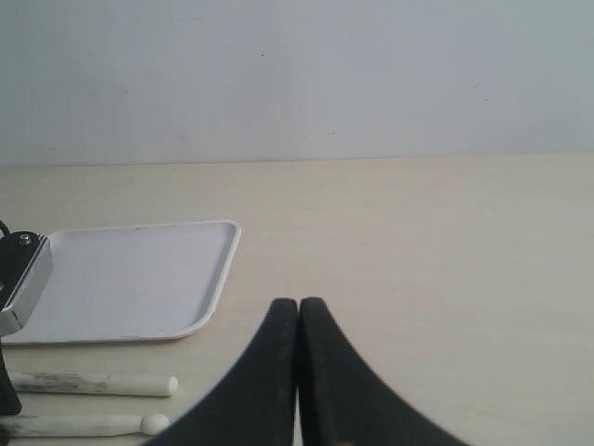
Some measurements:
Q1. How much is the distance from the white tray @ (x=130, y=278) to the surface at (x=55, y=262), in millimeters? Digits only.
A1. 112

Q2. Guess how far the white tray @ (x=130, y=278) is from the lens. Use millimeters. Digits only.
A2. 485

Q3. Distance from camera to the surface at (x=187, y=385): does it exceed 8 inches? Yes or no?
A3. Yes

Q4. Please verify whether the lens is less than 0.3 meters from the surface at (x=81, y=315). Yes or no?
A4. No

